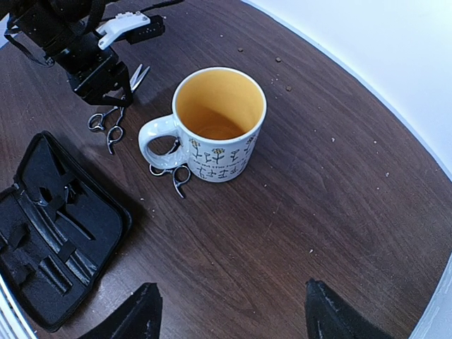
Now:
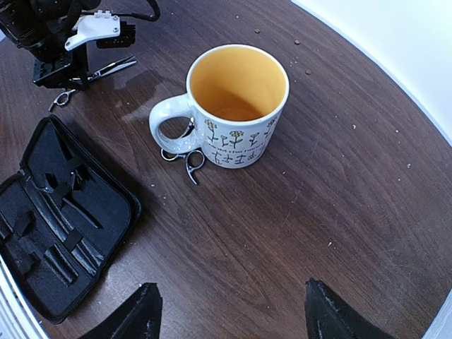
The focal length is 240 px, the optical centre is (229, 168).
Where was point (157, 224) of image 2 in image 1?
[147, 235]
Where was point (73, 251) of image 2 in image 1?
[67, 262]
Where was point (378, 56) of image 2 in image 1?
[357, 70]
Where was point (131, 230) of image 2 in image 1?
[122, 241]
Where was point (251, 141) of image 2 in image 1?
[232, 157]
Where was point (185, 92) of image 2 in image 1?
[171, 112]
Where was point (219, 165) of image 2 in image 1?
[204, 179]
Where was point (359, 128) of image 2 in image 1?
[338, 140]
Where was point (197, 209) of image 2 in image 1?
[184, 221]
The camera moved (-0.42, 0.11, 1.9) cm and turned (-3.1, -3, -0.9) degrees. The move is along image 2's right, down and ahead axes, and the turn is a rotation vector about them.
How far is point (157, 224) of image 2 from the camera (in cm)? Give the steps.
Match in image 1: (147, 235)
Lens distortion: too large to triangulate
Depth by eye ≈ 27.0 cm
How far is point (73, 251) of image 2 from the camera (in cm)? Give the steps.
Match in image 1: (67, 262)
Lens distortion: too large to triangulate
Depth by eye ≈ 24.7 cm
